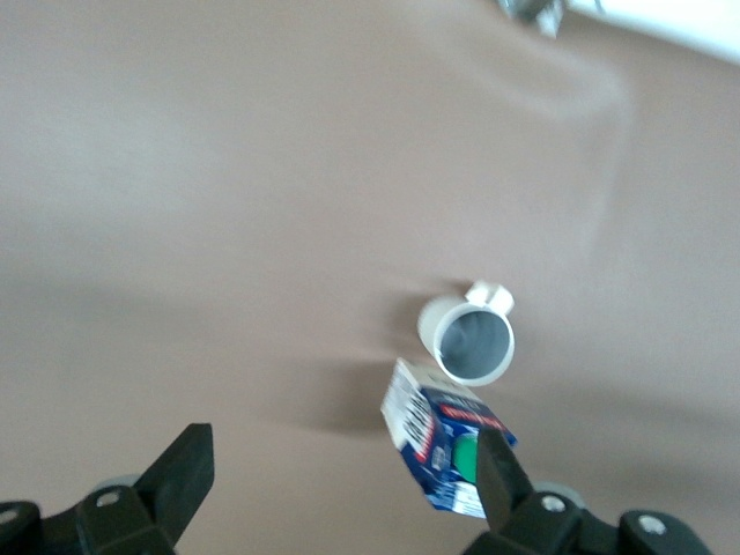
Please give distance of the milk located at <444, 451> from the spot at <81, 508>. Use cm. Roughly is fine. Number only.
31

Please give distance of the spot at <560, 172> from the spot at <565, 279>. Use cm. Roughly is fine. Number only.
13

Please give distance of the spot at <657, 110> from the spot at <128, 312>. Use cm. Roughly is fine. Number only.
69

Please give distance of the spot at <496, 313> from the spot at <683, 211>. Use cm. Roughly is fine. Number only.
32

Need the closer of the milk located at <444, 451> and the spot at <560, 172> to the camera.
milk located at <444, 451>

